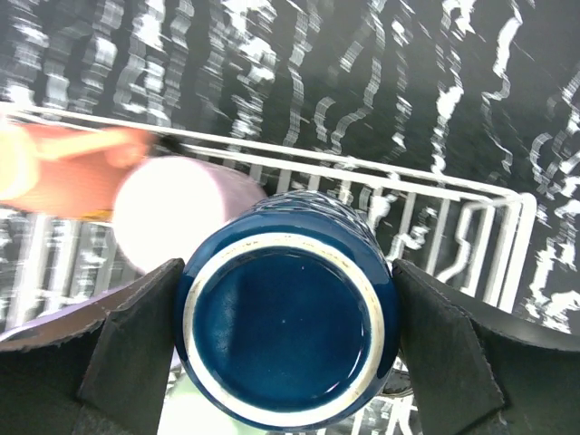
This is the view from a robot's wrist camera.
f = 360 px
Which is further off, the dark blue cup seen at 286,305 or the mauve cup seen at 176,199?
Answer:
the mauve cup
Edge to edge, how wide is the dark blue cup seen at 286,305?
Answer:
7.8 cm
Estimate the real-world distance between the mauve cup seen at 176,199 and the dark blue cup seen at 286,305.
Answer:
13.6 cm
